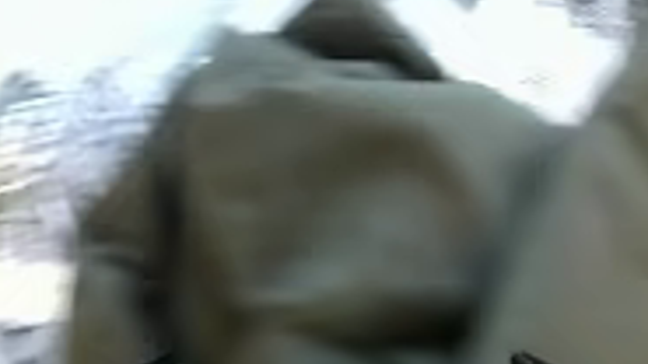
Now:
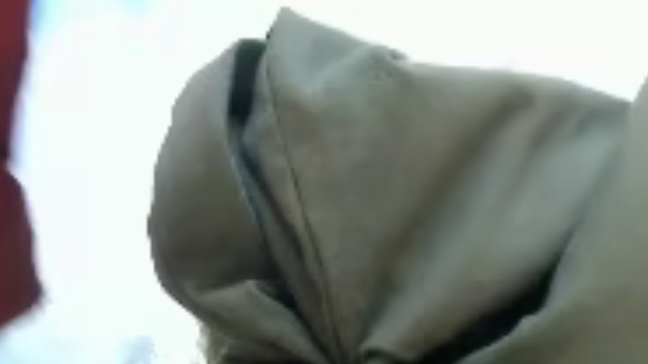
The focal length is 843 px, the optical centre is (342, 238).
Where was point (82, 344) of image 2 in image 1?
out of view
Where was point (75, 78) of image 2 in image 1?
out of view
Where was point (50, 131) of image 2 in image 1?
out of view
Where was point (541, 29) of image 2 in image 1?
out of view
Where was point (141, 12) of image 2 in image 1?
out of view
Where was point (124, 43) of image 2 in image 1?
out of view
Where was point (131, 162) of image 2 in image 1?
out of view
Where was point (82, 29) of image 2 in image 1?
out of view
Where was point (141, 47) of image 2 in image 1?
out of view
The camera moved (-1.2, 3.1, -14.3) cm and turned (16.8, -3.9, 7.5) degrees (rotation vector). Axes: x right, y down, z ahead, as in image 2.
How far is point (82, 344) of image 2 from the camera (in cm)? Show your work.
Same point in image 1: out of view, so can't triangulate
Depth ≈ 39.3 cm
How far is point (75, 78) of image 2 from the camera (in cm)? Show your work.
Same point in image 1: out of view, so can't triangulate
Depth ≈ 38.6 cm
